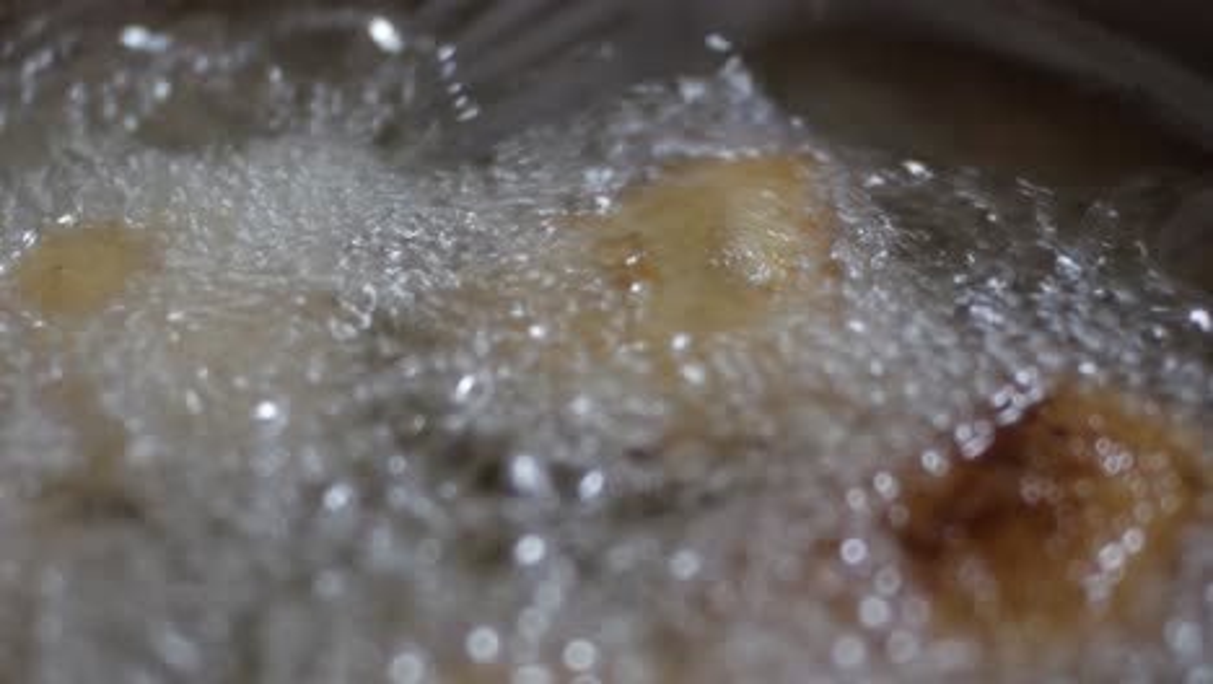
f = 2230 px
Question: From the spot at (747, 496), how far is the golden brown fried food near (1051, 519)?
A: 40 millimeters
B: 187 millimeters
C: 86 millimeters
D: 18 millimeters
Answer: A: 40 millimeters

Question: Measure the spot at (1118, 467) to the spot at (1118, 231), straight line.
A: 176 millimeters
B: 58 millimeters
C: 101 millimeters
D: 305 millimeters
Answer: B: 58 millimeters

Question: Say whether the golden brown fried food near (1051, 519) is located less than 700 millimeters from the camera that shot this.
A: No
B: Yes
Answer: B: Yes

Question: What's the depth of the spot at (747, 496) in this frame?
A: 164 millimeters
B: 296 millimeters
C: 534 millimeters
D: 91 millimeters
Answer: B: 296 millimeters

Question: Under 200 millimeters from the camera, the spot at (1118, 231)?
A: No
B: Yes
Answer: A: No

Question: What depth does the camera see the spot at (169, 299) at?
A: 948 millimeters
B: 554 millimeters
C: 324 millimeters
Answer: C: 324 millimeters

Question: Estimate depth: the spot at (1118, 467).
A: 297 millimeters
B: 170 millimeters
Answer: A: 297 millimeters

